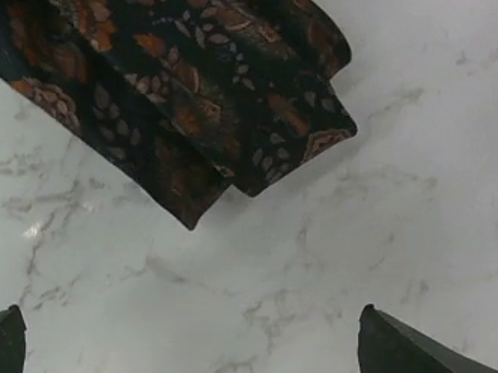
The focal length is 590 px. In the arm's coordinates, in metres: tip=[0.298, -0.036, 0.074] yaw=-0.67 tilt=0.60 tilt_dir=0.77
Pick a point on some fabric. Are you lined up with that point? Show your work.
Fabric: at (115, 9)
Spot straight below the gripper: (175, 262)
Error right in the image ≈ -0.016 m
Error up in the image ≈ 0.080 m
Image right, in the arm's axes = (cos(yaw), sin(yaw)) = (cos(-0.67), sin(-0.67)) = (0.784, -0.621)
Image up, in the arm's axes = (-sin(yaw), cos(yaw)) = (0.621, 0.784)
Move = error right · image right + error up · image up = -0.016 · (0.784, -0.621) + 0.080 · (0.621, 0.784) = (0.037, 0.073) m
Goal = tip + move = (0.298, -0.036) + (0.037, 0.073) = (0.335, 0.037) m
Length of the move = √(0.037² + 0.073²) = 0.082 m
Lined up (within 0.02 m)? 0.082 ≥ 0.02, so no
